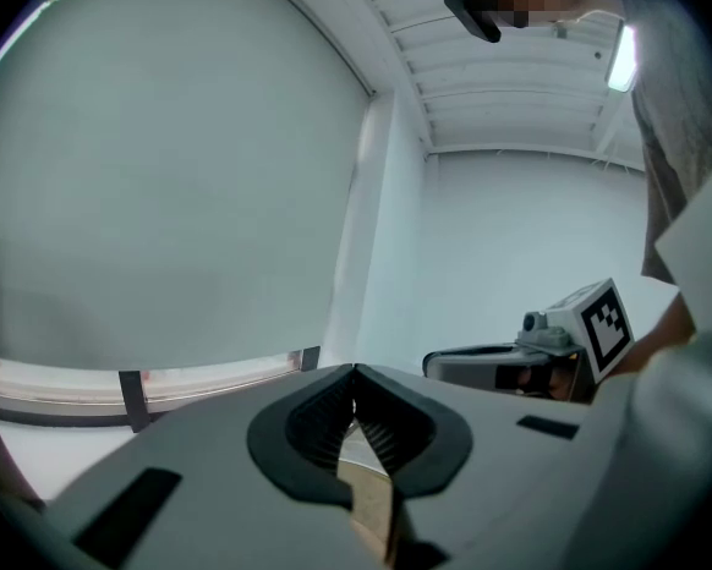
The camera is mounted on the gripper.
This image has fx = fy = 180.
Q1. is the surface at (x=209, y=169) nearer to camera compared to the surface at (x=416, y=143)
(yes/no)
A1. Yes.

Q2. If I'm looking through this camera, how far away is the surface at (x=518, y=184) (m)? Just the number.
A2. 1.39

Q3. Judging by depth only, is the surface at (x=252, y=258) nearer to the viewer than the surface at (x=423, y=297)? (yes/no)
A3. Yes.

Q4. Camera-wise, the surface at (x=230, y=142) or the surface at (x=459, y=127), which is closer?
A4. surface at (x=230, y=142)

Q5. How far do you reckon the surface at (x=518, y=184) is from the surface at (x=459, y=127) (m)? Just the number.
A5. 0.89

Q6. What is the distance between the surface at (x=230, y=142) and the surface at (x=416, y=143), measured point to point (m)? Just the number.
A6. 1.72

